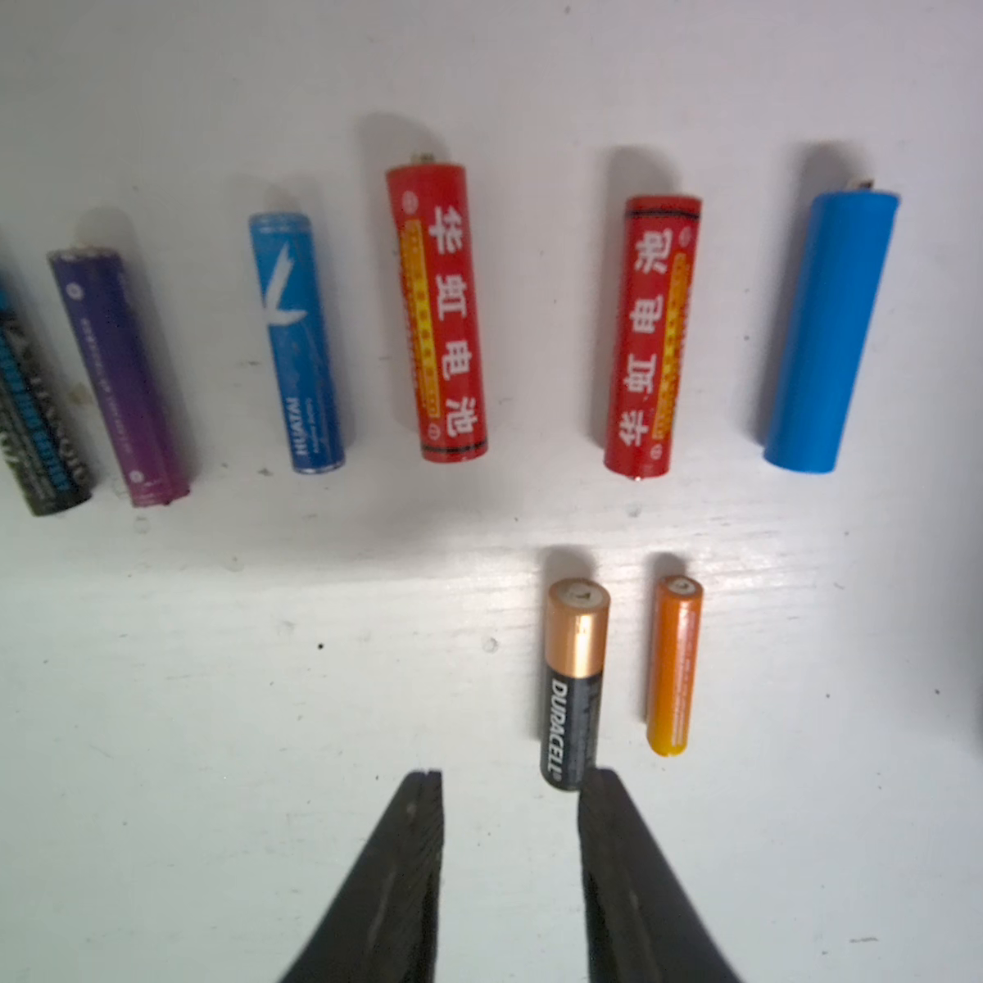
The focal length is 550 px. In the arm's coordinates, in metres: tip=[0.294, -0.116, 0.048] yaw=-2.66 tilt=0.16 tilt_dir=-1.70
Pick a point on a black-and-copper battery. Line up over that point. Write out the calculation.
Black-and-copper battery: at (574, 681)
Spot straight below the gripper: (503, 648)
Error right in the image ≈ 0.015 m
Error up in the image ≈ 0.001 m
Image right, in the arm's axes = (cos(yaw), sin(yaw)) = (cos(-2.66), sin(-2.66)) = (-0.886, -0.463)
Image up, in the arm's axes = (-sin(yaw), cos(yaw)) = (0.463, -0.886)
Move = error right * image right + error up * image up = 0.015 * (-0.886, -0.463) + 0.001 * (0.463, -0.886) = (-0.013, -0.008) m
Goal = tip + move = (0.294, -0.116) + (-0.013, -0.008) = (0.281, -0.124) m
Length of the move = sqrt((-0.013)^2 + (-0.008)^2) = 0.015 m
Lined up to begin with (within 0.02 m)? 0.015 < 0.02, so yes
